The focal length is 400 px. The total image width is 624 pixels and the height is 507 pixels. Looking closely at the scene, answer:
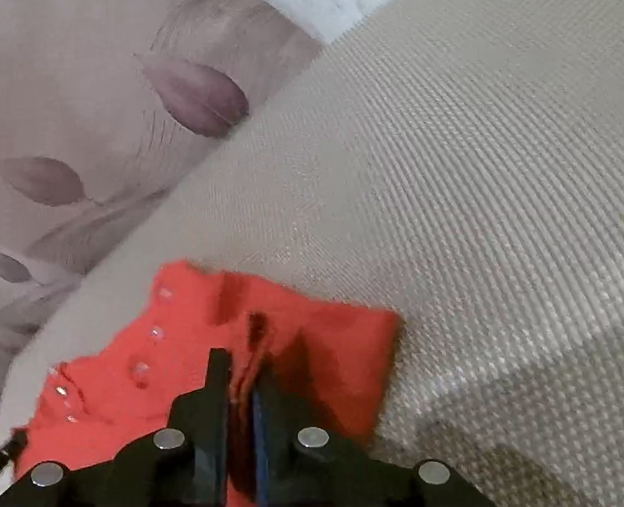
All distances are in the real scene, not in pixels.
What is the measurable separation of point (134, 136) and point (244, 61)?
10.8 centimetres

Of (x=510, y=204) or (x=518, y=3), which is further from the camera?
(x=518, y=3)

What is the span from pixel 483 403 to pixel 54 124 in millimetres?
317

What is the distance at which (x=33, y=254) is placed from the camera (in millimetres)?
344

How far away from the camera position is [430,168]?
5.80 inches

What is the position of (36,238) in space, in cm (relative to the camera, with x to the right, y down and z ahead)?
(-27.4, -1.7, 32.8)

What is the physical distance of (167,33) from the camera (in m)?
0.22

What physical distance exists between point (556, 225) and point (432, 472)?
0.263 ft

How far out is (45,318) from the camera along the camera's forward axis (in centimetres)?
50.7

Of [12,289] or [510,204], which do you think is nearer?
[510,204]

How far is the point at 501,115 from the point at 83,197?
33.1 cm

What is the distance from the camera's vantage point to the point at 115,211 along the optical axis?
338mm

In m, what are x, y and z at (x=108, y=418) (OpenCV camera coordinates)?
(-0.132, 0.112, 0.221)

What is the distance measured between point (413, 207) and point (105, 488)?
0.434 feet

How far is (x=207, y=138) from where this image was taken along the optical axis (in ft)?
0.99

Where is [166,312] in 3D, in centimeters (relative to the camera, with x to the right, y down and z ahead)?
(-8.3, 3.4, 21.3)

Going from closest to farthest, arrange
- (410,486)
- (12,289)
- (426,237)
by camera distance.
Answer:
(410,486)
(426,237)
(12,289)

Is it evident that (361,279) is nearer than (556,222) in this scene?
No

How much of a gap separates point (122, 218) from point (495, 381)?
13.75 inches

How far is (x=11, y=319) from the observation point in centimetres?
49.3

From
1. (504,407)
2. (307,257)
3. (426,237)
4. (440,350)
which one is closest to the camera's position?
(504,407)

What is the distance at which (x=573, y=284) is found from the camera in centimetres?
9.4

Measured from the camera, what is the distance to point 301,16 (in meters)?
0.23
